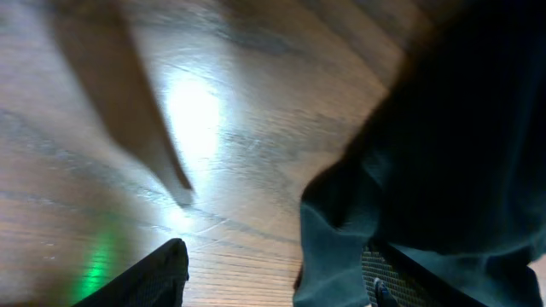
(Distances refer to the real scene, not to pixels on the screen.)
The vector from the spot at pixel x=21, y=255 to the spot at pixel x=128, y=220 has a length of 4.4 cm.
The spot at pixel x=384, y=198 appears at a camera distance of 10.1 cm.
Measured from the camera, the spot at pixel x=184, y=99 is 7.2 cm away.
